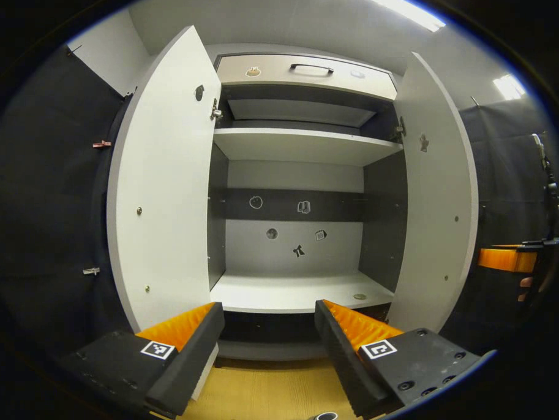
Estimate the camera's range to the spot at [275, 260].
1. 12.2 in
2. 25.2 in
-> 2
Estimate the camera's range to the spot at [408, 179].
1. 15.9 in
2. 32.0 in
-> 1
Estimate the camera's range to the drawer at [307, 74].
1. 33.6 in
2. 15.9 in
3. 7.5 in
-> 2
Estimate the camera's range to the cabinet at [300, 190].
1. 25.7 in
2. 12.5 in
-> 1
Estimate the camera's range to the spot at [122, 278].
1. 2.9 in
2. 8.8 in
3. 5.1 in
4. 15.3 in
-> 3
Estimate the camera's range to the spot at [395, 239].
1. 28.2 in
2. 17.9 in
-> 2
